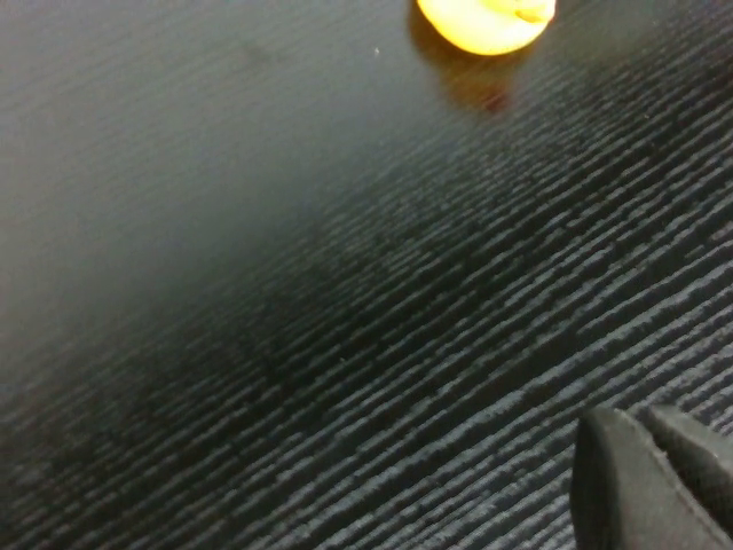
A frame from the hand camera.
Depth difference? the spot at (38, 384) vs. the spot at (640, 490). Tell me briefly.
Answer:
0.118 meters.
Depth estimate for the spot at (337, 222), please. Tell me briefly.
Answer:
I'd estimate 0.223 meters.
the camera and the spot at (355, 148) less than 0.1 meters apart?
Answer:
no
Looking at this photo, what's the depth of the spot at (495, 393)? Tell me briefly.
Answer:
It's about 0.211 meters away.
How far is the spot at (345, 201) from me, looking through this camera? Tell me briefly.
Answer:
0.226 meters from the camera.
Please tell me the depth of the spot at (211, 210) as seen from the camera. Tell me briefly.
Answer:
Somewhere near 0.222 meters.
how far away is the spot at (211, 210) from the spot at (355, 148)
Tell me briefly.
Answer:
approx 0.051 meters
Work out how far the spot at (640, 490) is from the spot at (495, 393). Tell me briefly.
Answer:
roughly 0.125 meters
